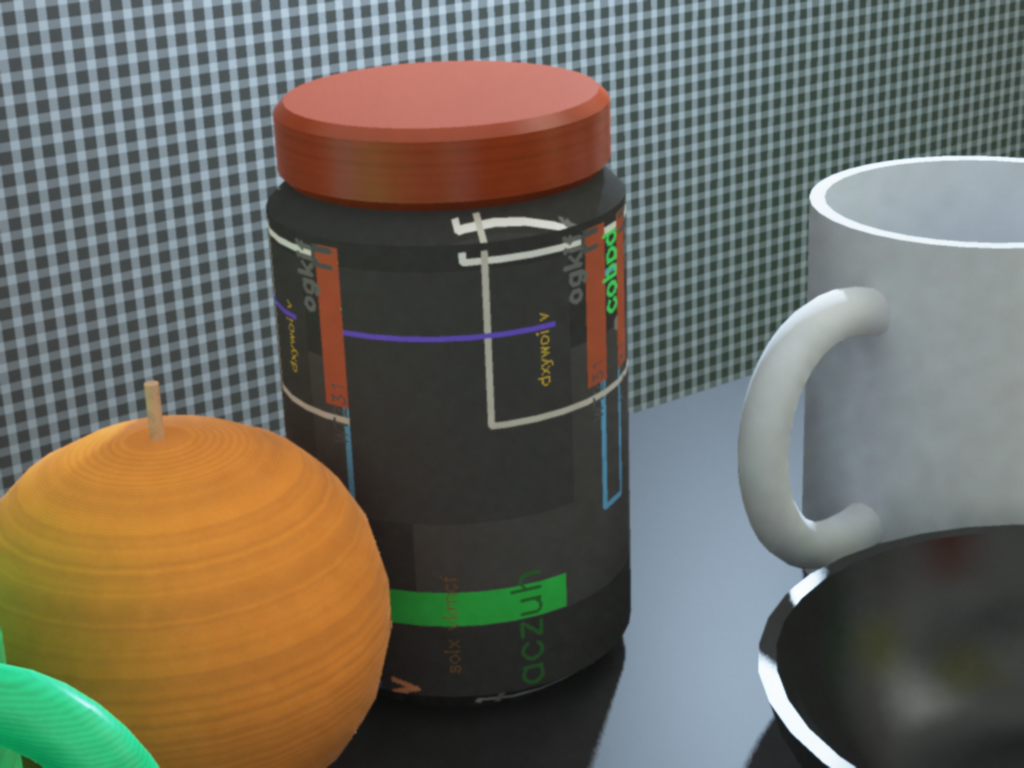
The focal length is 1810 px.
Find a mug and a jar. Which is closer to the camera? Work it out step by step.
Mug: pixel (900, 366), depth ≈ 36.5 cm
Jar: pixel (464, 358), depth ≈ 32.7 cm
Comparison: 32.7 < 36.5
Closer to the camera: jar
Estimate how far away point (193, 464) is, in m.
0.30
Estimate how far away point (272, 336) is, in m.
0.78
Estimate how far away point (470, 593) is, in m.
0.34
